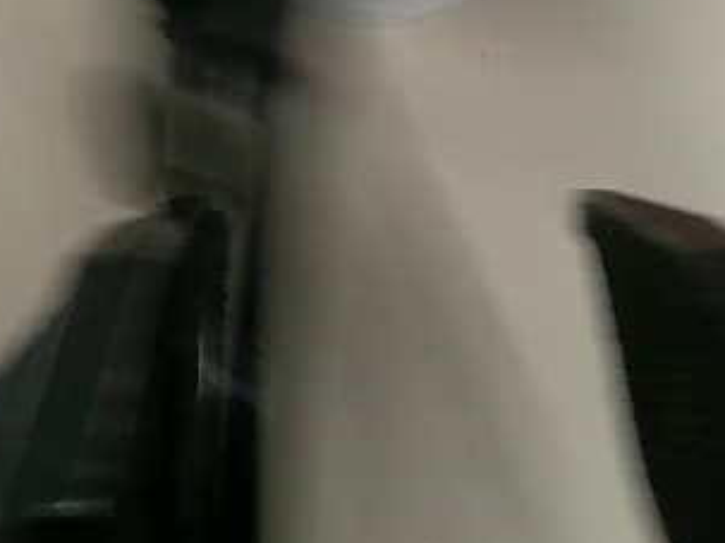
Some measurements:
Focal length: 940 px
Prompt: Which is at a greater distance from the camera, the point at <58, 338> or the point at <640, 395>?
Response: I think the point at <640, 395>.

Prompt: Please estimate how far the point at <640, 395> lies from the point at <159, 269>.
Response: About 4.8 cm, straight-line.

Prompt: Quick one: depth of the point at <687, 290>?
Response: It's about 8.0 cm away.

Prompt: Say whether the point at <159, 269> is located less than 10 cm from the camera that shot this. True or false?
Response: true

